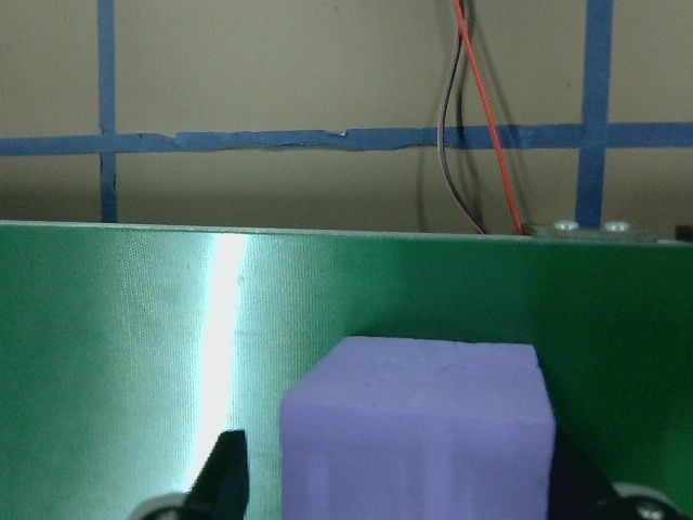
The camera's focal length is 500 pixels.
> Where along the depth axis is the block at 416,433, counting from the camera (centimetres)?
Close to 11.8 cm.
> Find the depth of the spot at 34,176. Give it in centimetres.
Roughly 27.9 cm from the viewpoint.
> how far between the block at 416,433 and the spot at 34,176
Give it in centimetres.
They're about 26.6 cm apart.
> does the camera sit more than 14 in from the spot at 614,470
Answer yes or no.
No.
